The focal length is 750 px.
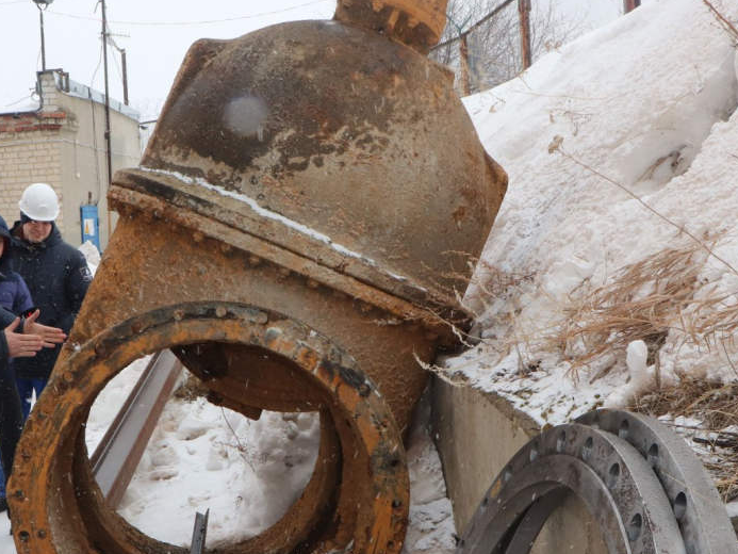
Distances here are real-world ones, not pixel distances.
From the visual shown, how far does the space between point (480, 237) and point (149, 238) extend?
4.10ft

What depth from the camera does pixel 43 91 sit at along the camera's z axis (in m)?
15.2

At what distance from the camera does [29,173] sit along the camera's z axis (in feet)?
49.4

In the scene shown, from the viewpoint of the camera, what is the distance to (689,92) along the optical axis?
3011 millimetres

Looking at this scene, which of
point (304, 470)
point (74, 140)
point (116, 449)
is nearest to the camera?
point (304, 470)

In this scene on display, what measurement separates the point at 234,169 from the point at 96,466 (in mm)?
2443

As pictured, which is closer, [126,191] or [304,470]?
[126,191]

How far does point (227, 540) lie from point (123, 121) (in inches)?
690

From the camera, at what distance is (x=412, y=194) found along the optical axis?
8.66ft

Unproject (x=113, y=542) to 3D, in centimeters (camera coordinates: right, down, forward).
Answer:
(-105, 109, 306)

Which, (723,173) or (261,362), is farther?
(261,362)

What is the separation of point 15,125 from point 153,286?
558 inches

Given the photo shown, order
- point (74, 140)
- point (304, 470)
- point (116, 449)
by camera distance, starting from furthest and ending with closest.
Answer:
point (74, 140)
point (116, 449)
point (304, 470)

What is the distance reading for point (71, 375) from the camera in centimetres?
230

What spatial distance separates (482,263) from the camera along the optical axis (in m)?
3.10

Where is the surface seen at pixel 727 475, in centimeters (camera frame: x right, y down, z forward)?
(67, 37, 144)

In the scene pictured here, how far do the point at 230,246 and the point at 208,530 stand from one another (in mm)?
1730

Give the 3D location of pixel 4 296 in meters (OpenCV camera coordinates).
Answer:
(-1.91, 0.10, 3.85)

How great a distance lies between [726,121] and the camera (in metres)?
2.73

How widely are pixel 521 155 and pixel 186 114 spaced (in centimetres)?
220

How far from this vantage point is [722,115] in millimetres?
2909

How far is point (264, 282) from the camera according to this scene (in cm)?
252
